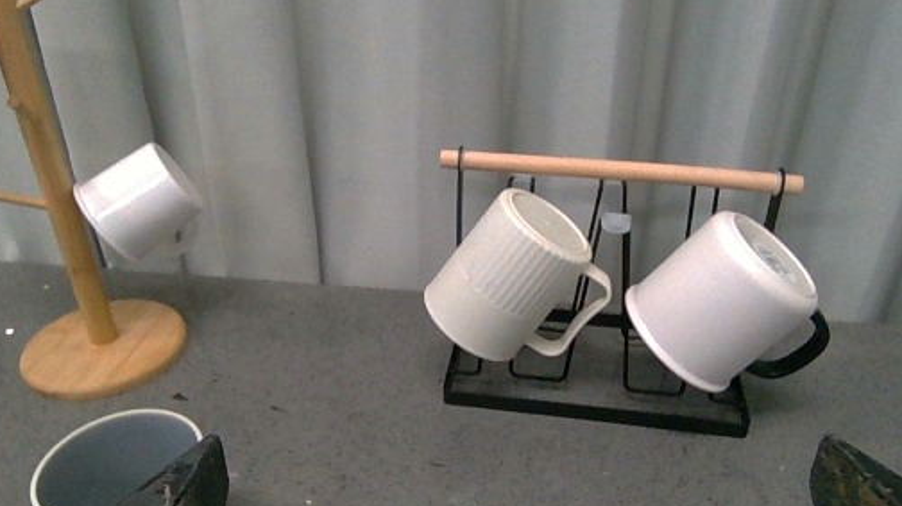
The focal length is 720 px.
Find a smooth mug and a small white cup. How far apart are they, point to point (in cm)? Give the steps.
Smooth mug: pixel (729, 294), depth ≈ 43.3 cm
Small white cup: pixel (142, 201), depth ≈ 52.3 cm
Difference across the image ≈ 40.2 cm
Depth difference = 52.3 − 43.3 = 9.0 cm
Total distance = √(difference across the image² + depth difference²) = √(40.2² + 9.0²) = 41.2 cm
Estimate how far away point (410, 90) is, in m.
0.59
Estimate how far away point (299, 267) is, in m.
0.70
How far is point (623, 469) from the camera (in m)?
0.49
